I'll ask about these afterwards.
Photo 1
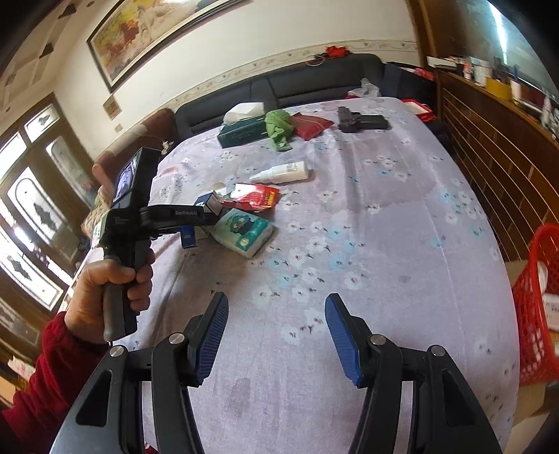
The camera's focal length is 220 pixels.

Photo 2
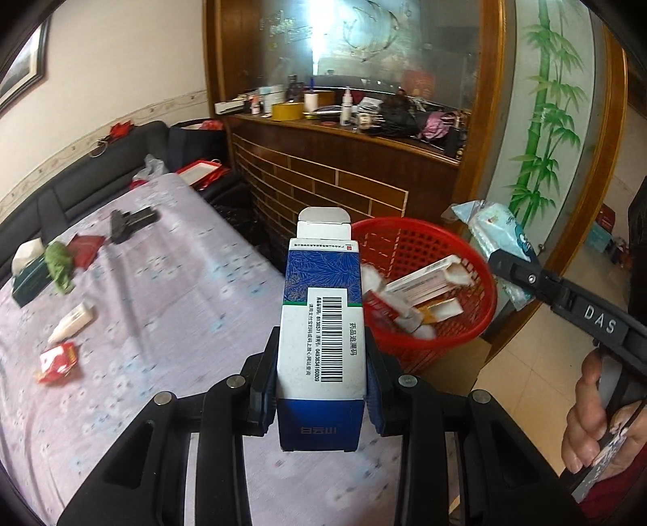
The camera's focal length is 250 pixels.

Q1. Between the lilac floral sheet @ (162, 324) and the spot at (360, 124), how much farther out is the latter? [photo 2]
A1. 23.2 centimetres

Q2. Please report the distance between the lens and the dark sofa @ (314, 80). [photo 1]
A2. 113.9 centimetres

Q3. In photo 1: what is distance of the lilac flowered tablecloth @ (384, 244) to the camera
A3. 21.6 centimetres

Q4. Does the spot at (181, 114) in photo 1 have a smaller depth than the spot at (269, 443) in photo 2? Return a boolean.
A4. false

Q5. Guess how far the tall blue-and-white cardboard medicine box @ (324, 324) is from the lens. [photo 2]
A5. 9.8 centimetres

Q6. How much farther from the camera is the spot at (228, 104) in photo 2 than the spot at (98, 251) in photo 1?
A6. 45.3 centimetres

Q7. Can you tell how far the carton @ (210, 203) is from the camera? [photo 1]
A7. 31.6 centimetres

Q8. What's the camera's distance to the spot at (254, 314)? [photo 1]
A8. 21.5 centimetres

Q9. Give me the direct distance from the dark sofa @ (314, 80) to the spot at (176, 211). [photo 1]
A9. 145.0 centimetres

